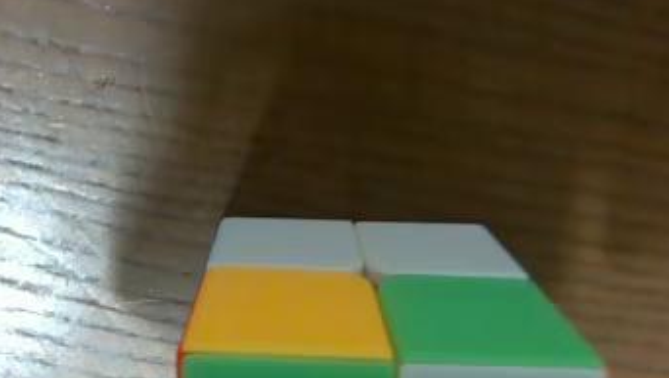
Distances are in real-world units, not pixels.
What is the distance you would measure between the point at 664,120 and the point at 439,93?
41 mm

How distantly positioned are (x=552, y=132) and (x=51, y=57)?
0.09m

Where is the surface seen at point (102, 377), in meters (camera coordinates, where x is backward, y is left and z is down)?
(-0.125, 0.047, 0.038)

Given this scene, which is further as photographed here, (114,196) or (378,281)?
(114,196)

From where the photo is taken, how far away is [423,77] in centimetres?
11.3

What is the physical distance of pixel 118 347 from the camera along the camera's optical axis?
0.12 m

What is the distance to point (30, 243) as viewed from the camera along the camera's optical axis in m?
0.12

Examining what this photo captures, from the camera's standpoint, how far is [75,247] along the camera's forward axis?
0.12 meters

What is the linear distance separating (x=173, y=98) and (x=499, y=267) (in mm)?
62

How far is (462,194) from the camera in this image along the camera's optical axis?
0.392ft

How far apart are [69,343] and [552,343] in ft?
0.30

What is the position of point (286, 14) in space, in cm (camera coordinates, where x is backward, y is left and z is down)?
(-10.9, 0.8, -3.0)

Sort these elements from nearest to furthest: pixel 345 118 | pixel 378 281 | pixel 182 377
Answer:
pixel 182 377 → pixel 378 281 → pixel 345 118

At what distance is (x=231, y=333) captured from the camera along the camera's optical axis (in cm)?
7.3

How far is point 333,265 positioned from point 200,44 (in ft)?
0.15

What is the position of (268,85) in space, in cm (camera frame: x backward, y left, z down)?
(-11.2, 1.2, -1.8)

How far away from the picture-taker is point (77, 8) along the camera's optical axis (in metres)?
0.11

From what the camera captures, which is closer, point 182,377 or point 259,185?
point 182,377

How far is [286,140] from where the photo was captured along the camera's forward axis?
115 mm

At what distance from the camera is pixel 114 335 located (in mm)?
123

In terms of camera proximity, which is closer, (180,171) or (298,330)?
(298,330)

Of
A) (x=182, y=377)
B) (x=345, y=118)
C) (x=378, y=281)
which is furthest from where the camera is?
(x=345, y=118)
